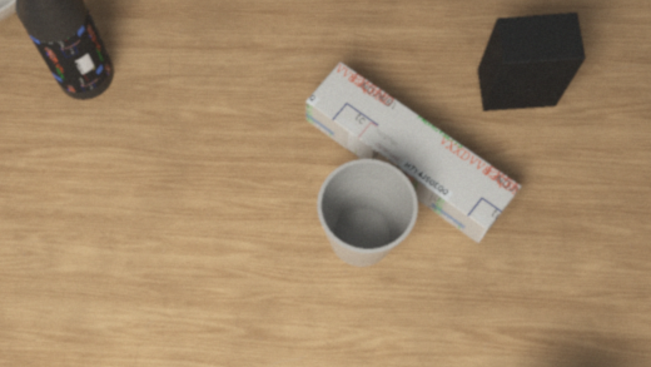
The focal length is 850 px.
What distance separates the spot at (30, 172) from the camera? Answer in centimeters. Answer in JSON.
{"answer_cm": 73.3}

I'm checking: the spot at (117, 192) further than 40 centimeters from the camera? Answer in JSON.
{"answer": true}

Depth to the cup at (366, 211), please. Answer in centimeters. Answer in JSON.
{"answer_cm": 72.1}

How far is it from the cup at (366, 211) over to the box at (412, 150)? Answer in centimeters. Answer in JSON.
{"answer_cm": 6.4}

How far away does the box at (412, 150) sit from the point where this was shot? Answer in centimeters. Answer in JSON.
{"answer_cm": 70.4}

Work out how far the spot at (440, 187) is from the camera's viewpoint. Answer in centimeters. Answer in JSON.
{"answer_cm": 69.3}

